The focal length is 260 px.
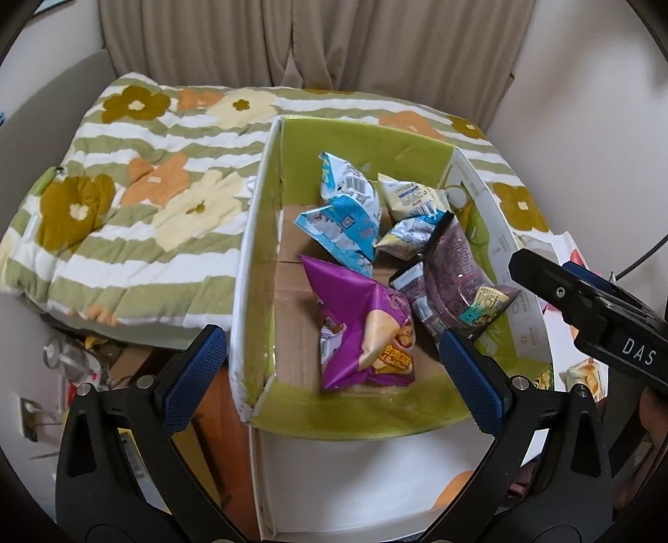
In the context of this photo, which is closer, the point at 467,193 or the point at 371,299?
the point at 371,299

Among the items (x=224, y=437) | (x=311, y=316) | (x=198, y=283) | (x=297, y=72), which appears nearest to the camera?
(x=311, y=316)

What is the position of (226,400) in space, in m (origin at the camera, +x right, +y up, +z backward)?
(-0.369, -0.500, -0.745)

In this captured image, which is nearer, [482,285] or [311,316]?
[482,285]

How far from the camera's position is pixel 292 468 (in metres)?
0.19

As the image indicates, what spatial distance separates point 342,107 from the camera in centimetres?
92.4

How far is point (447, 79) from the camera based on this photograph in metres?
1.04

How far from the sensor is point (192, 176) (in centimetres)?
61.2

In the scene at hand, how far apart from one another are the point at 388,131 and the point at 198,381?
31.8 centimetres

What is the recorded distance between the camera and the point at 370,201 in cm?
27.2

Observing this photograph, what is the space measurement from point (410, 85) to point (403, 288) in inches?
49.79

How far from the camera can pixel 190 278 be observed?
17.47 inches

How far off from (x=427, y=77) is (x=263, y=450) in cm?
151.4

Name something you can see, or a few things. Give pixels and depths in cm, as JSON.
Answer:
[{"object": "pale yellow packet", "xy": [411, 196], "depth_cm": 27.7}, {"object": "blue-and-white crinkled packet", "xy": [342, 225], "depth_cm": 26.3}, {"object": "magenta chip bag", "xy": [363, 326], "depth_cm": 18.6}]

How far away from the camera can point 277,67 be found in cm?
88.2

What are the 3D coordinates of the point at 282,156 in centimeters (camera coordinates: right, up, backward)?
(-6.0, 12.1, -28.8)

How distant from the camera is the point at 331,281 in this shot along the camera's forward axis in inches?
7.98

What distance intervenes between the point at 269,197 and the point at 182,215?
1.410 ft
